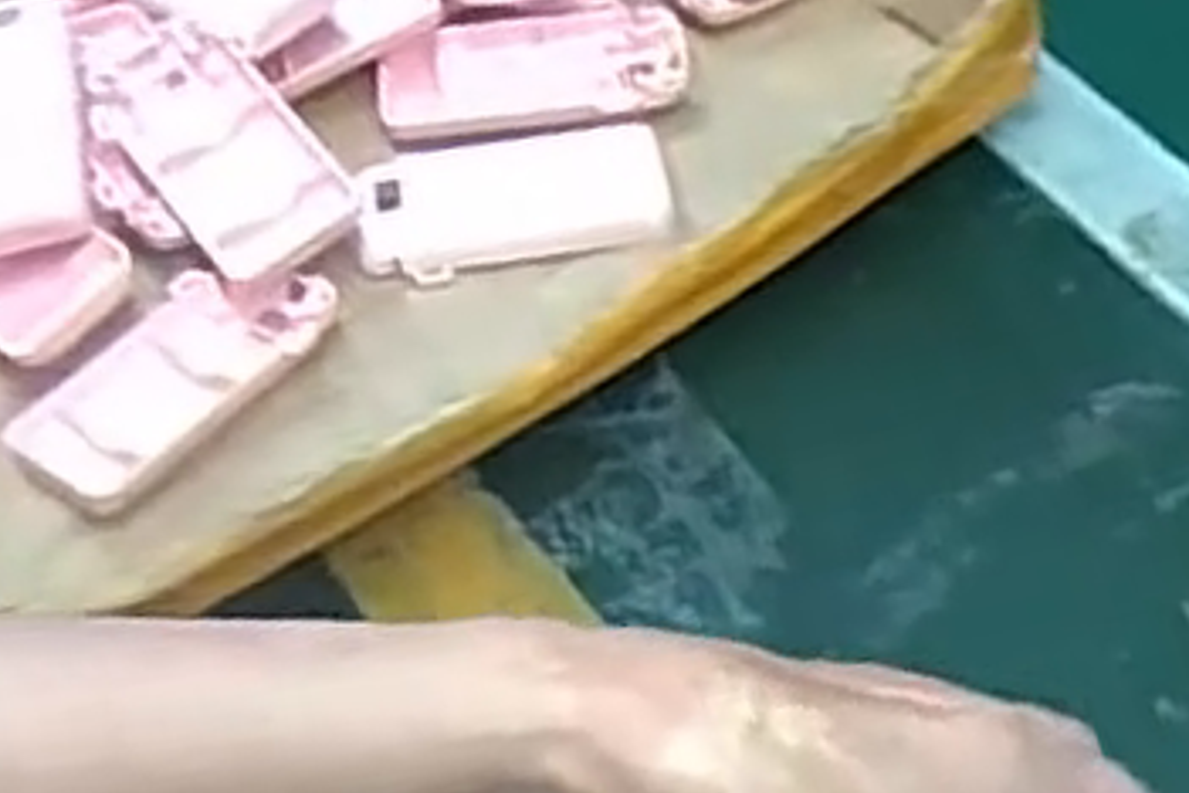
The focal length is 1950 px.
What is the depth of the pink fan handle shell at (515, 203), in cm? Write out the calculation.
Opposite edges: (357, 227), (670, 183)
Actual span ~ 9.2 cm
Span in pixels = sqrt((670 - 357)**2 + (227 - 183)**2) = 316 px
Distance = focal length * actual span / span in pixels = 1950 * 9.2 / 316 = 56.8 cm
